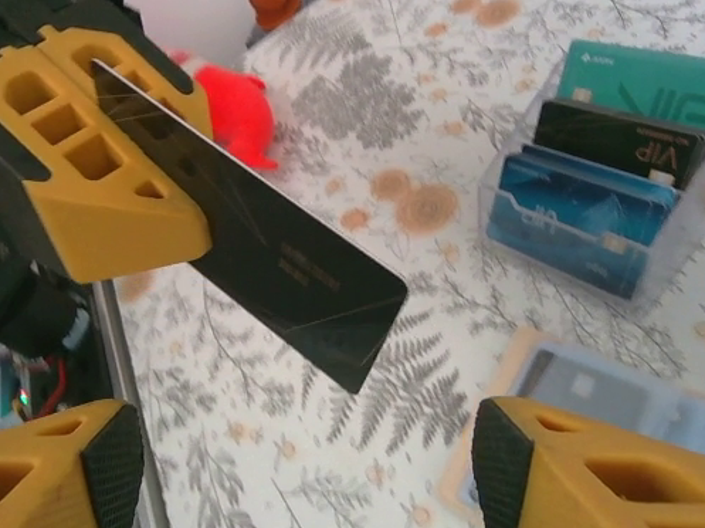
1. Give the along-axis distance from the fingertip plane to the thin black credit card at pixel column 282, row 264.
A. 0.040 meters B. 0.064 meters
A.
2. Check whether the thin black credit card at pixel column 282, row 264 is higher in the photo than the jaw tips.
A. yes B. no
A.
